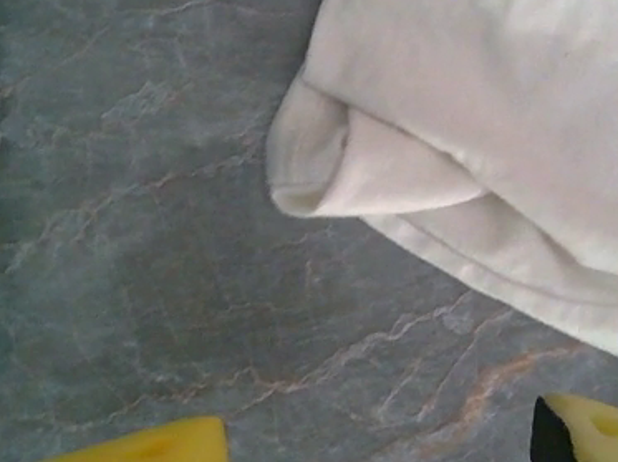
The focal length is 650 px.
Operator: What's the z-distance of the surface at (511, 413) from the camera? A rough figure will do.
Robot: 21 centimeters, roughly.
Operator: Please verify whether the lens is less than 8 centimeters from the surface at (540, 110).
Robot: no
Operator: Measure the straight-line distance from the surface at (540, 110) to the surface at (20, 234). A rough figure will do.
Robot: Looks like 15 centimeters.
